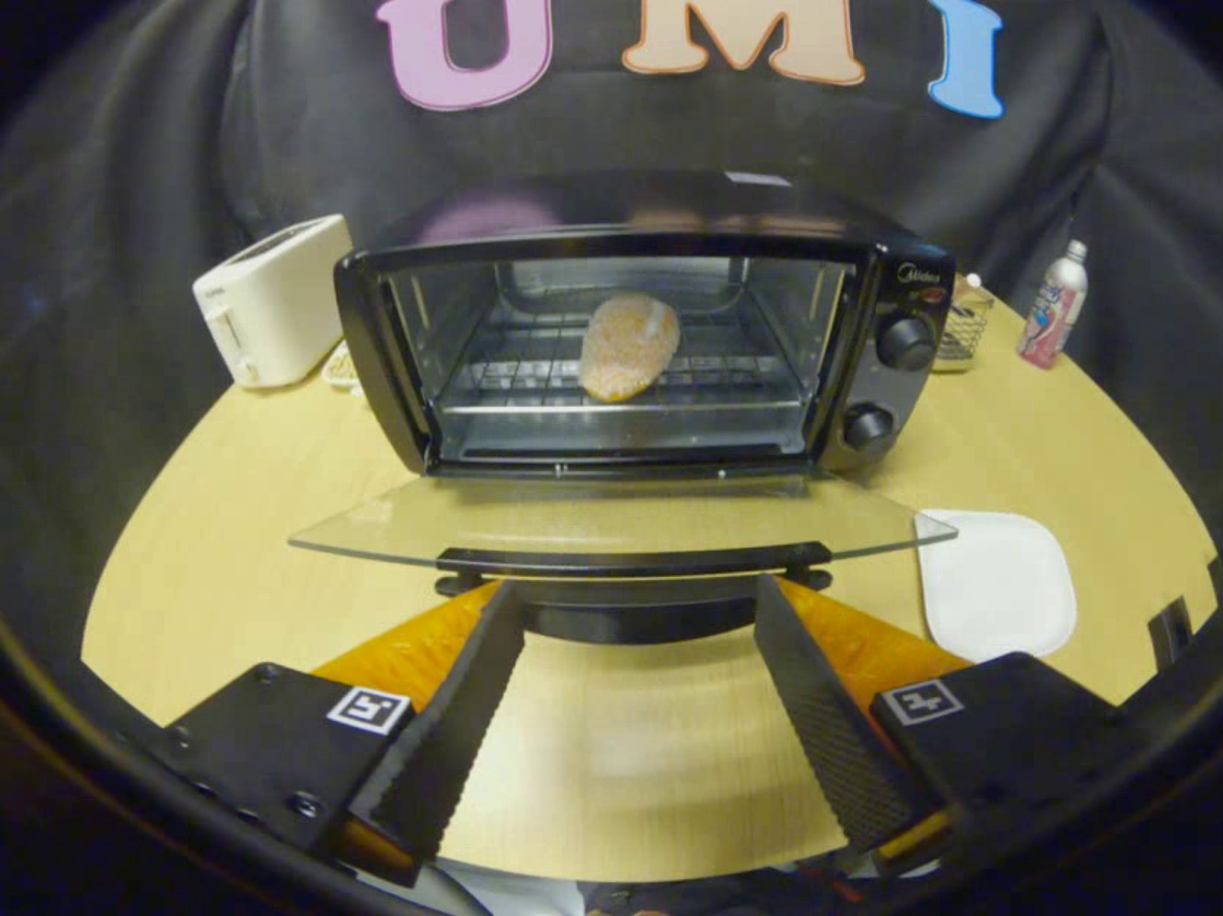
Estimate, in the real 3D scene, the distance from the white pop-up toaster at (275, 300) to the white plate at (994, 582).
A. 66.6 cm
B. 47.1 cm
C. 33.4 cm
A. 66.6 cm
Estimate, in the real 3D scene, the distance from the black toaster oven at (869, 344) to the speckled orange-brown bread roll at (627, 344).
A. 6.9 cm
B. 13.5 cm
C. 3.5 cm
B. 13.5 cm
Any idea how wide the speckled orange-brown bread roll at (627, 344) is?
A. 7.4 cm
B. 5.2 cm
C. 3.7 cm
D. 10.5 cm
B. 5.2 cm
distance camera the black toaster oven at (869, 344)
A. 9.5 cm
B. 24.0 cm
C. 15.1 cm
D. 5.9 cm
B. 24.0 cm
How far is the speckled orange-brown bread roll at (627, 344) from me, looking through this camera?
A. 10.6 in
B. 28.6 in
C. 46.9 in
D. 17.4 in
A. 10.6 in
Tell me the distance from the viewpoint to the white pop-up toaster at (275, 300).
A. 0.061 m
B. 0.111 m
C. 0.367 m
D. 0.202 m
C. 0.367 m
